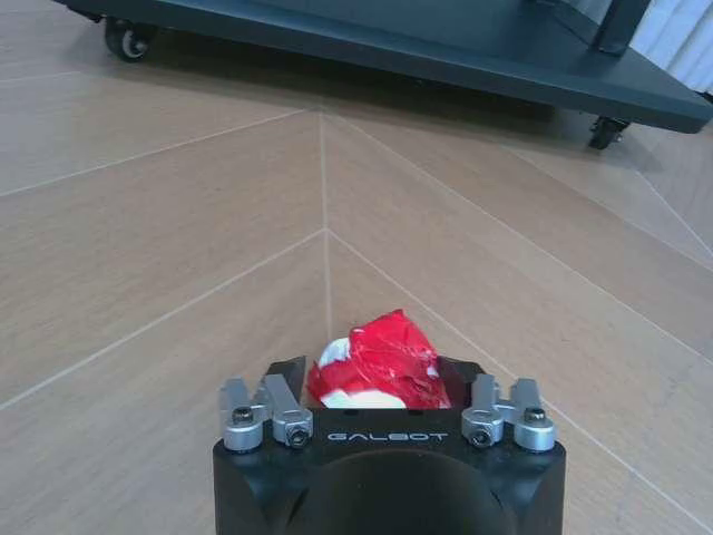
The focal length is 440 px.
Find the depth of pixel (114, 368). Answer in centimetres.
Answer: It's roughly 19.3 centimetres from the lens.
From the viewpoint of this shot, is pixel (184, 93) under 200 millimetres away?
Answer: No.
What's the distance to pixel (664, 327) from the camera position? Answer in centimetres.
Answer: 29.0 centimetres or so.
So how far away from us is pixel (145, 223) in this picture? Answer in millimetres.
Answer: Roughly 261 millimetres.
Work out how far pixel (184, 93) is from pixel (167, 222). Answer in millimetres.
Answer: Looks like 175 millimetres.
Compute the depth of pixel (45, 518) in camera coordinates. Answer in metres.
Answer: Looks like 0.150 metres.
